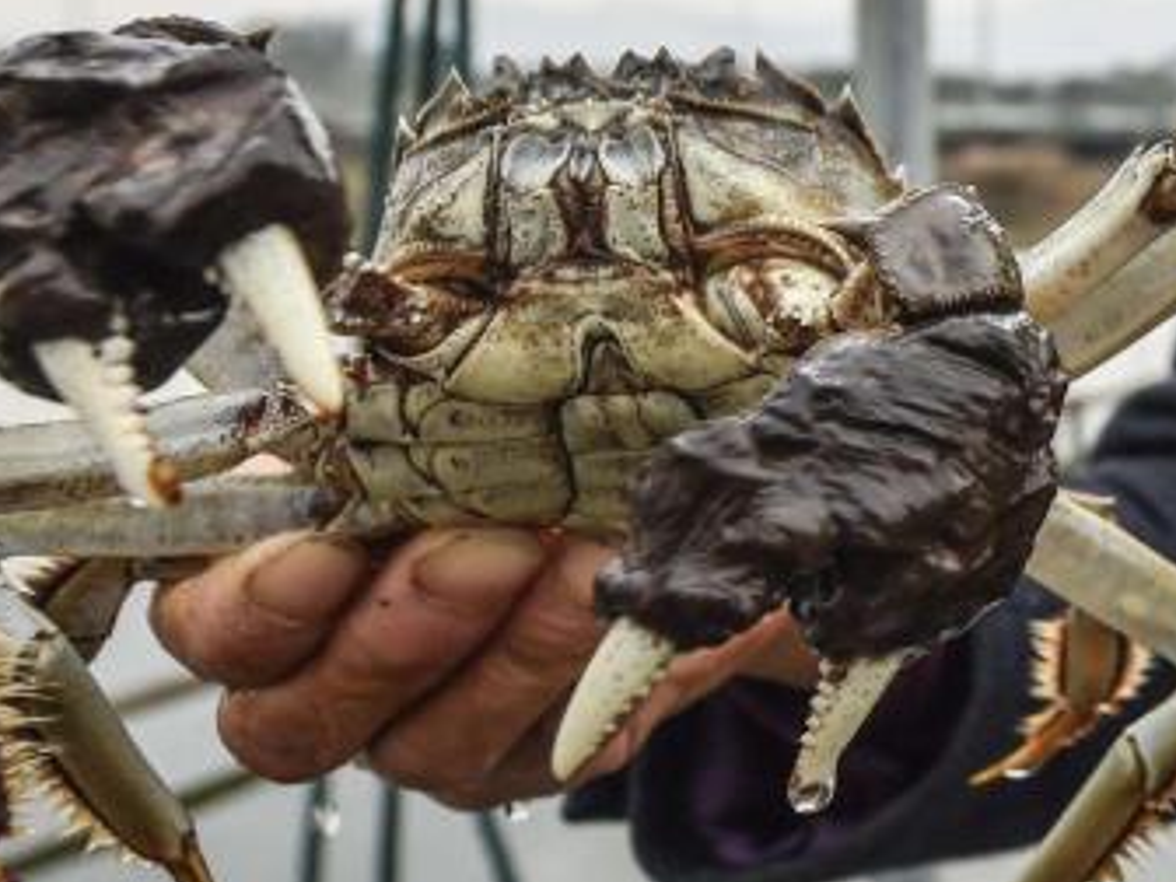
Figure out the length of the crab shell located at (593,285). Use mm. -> 85
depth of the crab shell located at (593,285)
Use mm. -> 485
